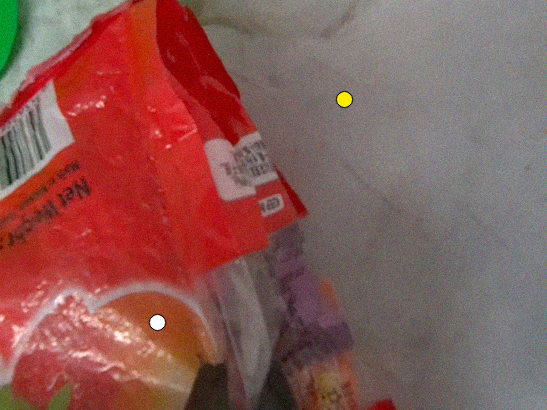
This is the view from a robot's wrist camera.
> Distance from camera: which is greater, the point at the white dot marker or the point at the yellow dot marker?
The point at the yellow dot marker
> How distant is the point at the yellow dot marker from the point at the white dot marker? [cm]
8.0 cm
